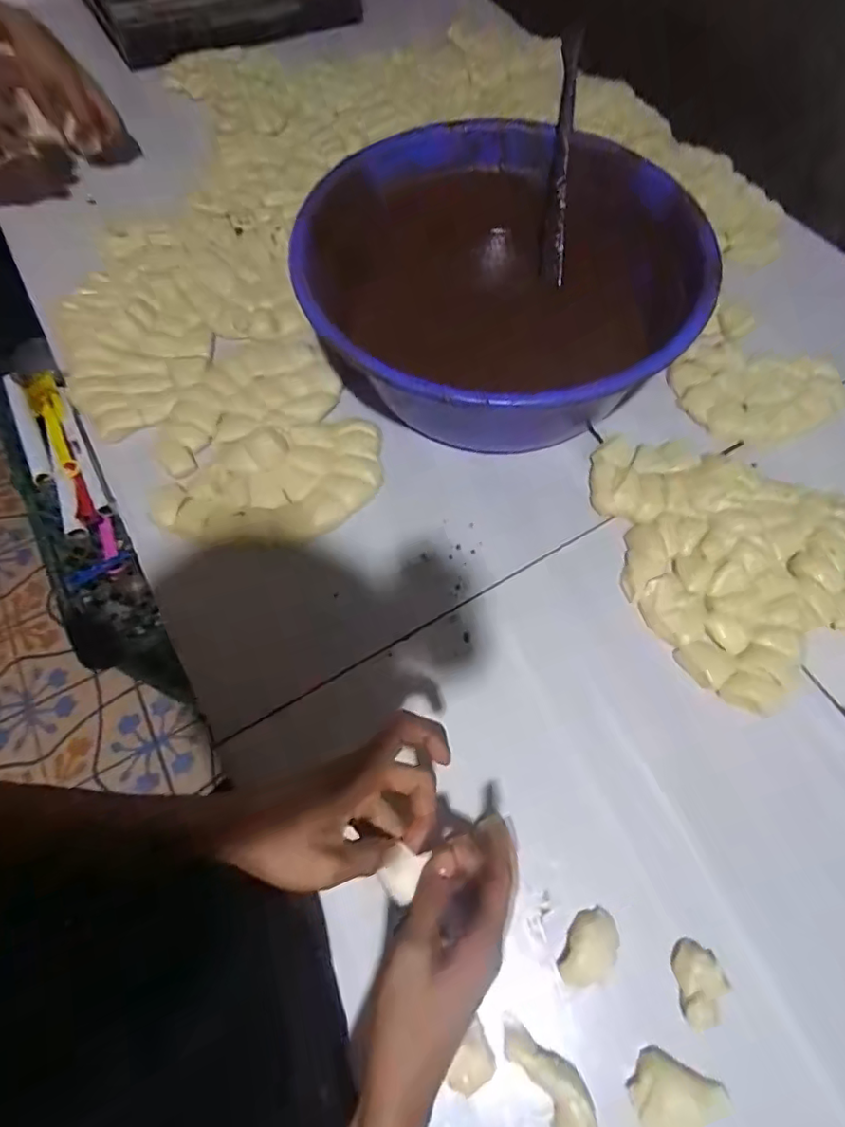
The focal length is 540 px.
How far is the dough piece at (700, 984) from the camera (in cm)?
39.7
